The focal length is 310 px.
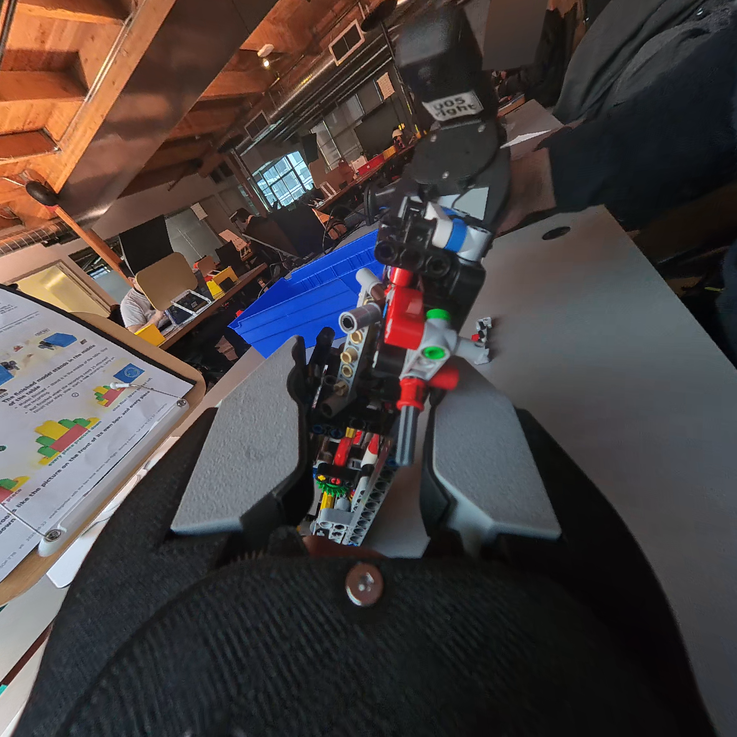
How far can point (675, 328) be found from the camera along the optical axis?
23.2 cm

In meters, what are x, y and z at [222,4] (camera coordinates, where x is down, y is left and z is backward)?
(-3.546, 1.420, -3.014)

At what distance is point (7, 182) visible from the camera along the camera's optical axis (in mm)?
4947

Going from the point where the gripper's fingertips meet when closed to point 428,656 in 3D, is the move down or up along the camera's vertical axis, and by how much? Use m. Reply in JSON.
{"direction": "down", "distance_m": 0.055}

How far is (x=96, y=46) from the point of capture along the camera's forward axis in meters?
3.57

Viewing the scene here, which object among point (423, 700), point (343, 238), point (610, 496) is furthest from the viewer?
point (343, 238)

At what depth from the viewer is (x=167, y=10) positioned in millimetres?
3157

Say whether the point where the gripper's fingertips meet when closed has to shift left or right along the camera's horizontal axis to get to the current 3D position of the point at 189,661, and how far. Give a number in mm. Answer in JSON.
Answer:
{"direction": "left", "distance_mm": 24}

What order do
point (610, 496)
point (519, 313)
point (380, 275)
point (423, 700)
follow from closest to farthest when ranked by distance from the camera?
point (423, 700)
point (610, 496)
point (519, 313)
point (380, 275)

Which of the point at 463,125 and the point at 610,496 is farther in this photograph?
the point at 463,125

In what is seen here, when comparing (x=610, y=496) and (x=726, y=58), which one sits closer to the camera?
(x=610, y=496)

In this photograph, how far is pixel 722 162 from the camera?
0.26 meters

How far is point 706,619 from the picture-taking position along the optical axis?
12.5 centimetres

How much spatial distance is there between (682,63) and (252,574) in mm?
459

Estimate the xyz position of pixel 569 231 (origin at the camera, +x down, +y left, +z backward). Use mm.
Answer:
(-189, -276, -426)

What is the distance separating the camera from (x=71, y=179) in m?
4.91

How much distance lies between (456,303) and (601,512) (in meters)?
0.06

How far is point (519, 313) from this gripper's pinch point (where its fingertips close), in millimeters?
257

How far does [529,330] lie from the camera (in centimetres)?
31.3

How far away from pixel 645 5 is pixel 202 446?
123.0 centimetres

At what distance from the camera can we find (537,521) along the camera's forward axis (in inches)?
2.47

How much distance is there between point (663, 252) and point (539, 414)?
0.28 m

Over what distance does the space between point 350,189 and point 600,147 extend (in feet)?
12.74

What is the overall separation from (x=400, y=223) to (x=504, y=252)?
18.00 inches

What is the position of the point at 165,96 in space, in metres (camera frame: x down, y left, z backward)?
(-3.261, 2.441, -3.713)

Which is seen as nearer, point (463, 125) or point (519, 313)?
point (463, 125)

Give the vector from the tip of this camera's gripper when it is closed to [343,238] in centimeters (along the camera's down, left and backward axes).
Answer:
(-38.6, 7.7, -80.2)
